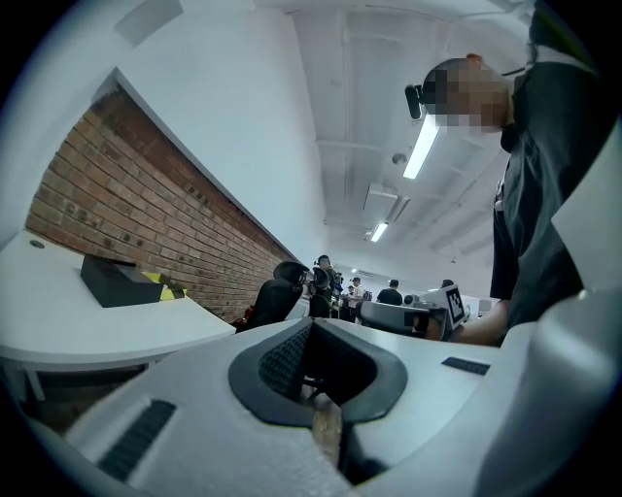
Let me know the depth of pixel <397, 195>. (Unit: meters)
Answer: 2.306m.
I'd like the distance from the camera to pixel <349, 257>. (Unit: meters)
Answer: 4.937m.
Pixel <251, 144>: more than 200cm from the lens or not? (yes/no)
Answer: No.
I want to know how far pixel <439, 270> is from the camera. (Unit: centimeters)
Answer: 401.5cm.
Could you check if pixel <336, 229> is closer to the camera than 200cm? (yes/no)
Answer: No.
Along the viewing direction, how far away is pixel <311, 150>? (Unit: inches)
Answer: 80.8in.
